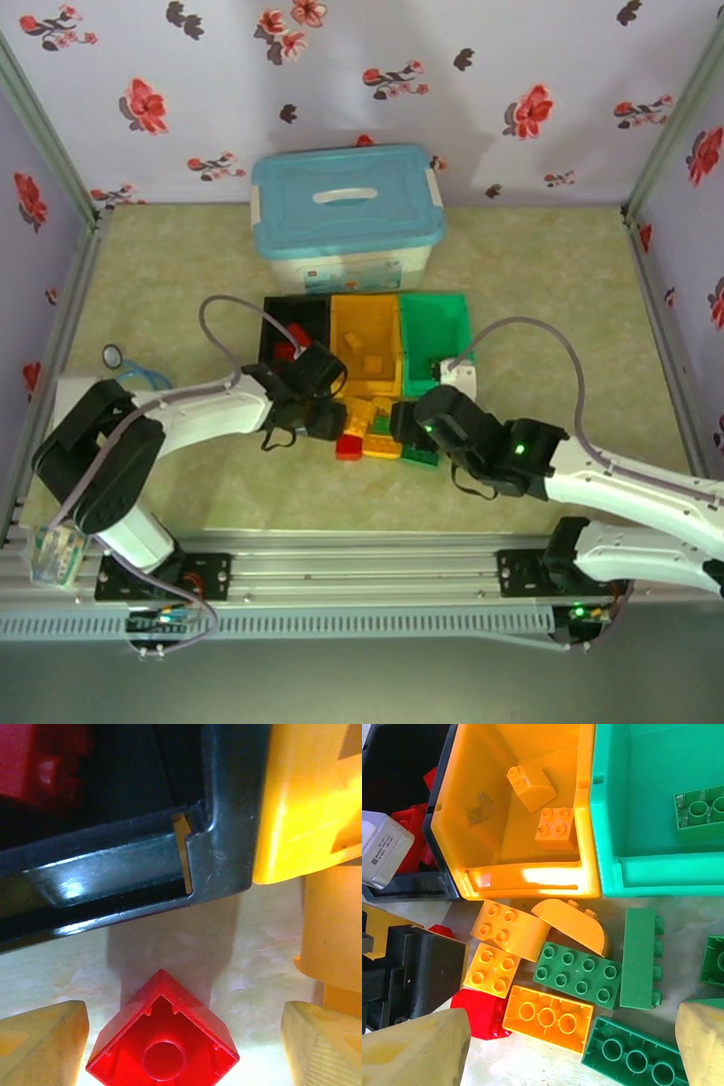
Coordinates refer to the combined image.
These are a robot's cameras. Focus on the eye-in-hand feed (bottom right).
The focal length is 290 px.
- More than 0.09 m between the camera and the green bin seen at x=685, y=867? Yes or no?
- Yes.
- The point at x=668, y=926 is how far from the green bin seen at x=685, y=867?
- 5.2 cm.
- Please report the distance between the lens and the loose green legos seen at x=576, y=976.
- 20.6 cm.
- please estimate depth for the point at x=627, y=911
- 19.3 cm.
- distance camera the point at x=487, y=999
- 22.0 cm.
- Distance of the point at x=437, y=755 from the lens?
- 33.3 cm.
